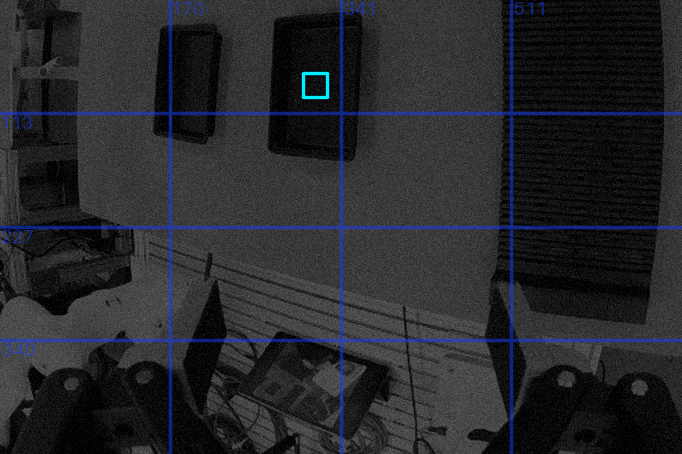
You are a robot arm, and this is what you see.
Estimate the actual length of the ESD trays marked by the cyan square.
7.5 in.
